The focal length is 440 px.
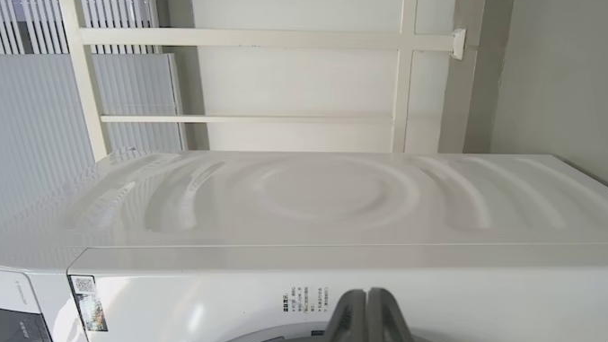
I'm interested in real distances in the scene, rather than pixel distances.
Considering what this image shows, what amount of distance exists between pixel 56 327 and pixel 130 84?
30.79 inches

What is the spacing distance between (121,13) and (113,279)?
2.658ft

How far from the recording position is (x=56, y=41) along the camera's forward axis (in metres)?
1.050

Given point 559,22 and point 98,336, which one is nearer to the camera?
point 98,336

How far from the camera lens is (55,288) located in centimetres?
38.8

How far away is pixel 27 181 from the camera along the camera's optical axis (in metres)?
1.130

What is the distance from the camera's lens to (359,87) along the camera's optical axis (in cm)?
112.2

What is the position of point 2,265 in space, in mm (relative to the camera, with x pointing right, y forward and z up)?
(-260, 396, -82)

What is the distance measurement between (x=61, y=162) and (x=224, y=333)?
0.905 m

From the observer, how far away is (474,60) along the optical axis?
39.32 inches

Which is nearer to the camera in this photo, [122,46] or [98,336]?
[98,336]

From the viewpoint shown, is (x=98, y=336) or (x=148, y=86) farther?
(x=148, y=86)

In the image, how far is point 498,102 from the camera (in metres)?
1.007

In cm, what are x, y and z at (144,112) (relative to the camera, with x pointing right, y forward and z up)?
(-37.3, 110.5, 13.3)

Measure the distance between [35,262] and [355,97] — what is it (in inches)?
33.76

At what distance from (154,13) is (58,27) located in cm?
20.6

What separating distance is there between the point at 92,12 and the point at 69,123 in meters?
0.254

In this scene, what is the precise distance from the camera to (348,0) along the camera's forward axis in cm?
107.1

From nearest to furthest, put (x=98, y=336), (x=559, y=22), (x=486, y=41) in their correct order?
(x=98, y=336)
(x=559, y=22)
(x=486, y=41)

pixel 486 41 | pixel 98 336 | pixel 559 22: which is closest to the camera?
pixel 98 336

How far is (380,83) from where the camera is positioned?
3.680ft

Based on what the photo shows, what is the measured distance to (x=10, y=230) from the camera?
18.18 inches

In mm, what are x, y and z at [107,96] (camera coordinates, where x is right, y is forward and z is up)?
(-447, 1088, 166)
